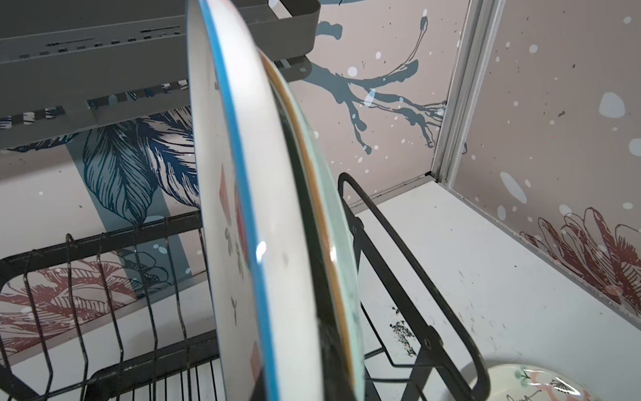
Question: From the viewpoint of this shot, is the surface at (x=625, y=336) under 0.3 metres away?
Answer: No.

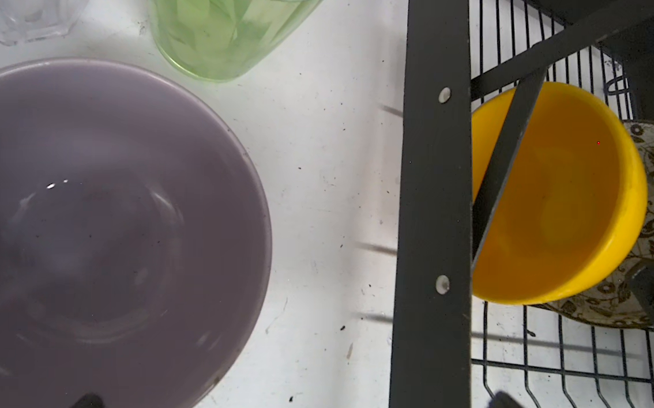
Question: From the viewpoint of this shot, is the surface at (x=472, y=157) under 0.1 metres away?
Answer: No.

